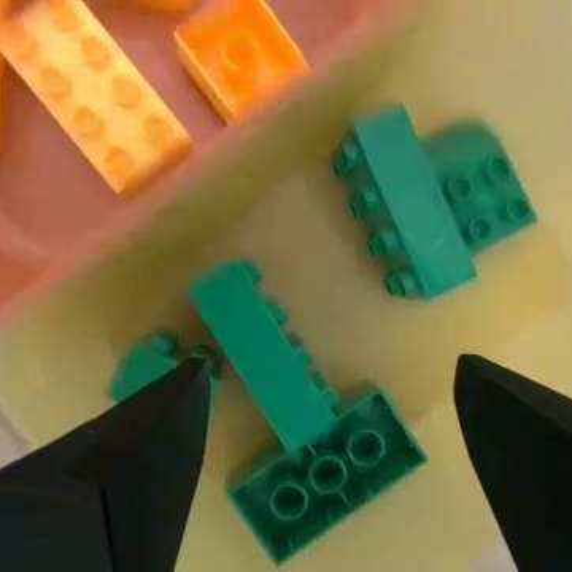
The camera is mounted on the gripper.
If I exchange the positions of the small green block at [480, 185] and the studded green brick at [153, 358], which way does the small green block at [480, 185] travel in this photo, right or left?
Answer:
left
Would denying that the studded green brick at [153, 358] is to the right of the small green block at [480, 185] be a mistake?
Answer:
no
